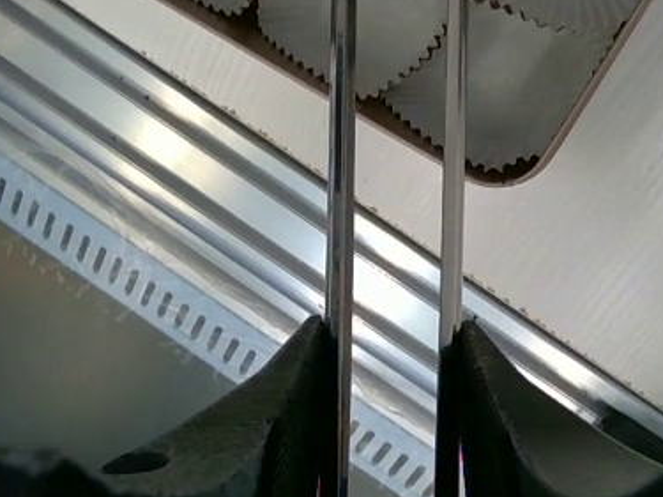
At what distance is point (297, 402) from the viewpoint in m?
0.099

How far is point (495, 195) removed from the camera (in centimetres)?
30.1

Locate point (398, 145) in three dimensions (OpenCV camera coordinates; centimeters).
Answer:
(3.1, -4.6, 31.0)

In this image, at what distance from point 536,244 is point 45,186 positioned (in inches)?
10.26

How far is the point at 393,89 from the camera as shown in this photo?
272mm

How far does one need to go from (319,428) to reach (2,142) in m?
0.338

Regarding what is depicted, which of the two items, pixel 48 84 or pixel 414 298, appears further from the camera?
pixel 48 84

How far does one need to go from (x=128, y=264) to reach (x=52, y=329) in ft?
0.245

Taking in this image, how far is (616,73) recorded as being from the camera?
0.869 feet

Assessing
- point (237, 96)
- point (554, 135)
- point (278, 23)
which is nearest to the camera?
point (554, 135)

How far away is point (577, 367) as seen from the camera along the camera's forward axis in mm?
316

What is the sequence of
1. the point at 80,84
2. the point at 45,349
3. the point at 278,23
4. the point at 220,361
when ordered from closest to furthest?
the point at 278,23, the point at 80,84, the point at 220,361, the point at 45,349

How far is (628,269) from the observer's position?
0.957 feet

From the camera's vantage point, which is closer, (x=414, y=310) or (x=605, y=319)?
(x=605, y=319)

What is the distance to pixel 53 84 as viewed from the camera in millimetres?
364

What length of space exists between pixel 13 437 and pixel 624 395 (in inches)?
14.81

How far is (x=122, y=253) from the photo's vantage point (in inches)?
15.18

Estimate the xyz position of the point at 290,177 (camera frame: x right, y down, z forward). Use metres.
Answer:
(-0.019, -0.034, 0.336)

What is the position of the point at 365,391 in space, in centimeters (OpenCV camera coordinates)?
(1.8, 7.5, 36.2)

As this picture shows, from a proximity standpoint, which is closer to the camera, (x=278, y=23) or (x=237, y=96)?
(x=278, y=23)

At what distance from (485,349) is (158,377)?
1.046 feet

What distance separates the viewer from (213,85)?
333 mm

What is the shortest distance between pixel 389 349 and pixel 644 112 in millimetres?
165
